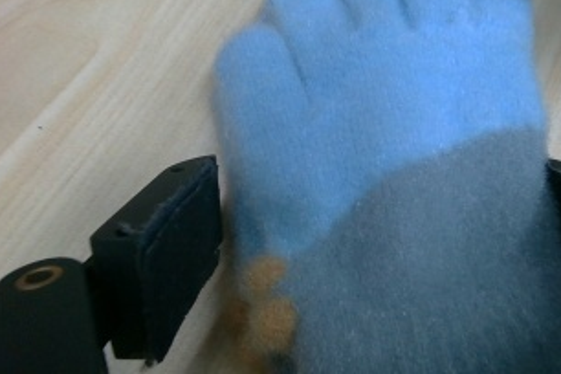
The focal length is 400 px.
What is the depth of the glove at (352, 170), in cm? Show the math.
Actual span ≈ 6.6 cm
Endpoints: (230, 182), (546, 153)
Apparent span = √((546 − 230)² + (182 − 153)²) = 317 px
Depth = focal length × actual span ÷ apparent span = 400 × 6.6 ÷ 317 = 8.3 cm
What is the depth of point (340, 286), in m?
0.069
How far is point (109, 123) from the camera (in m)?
0.111
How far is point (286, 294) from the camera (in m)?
0.072
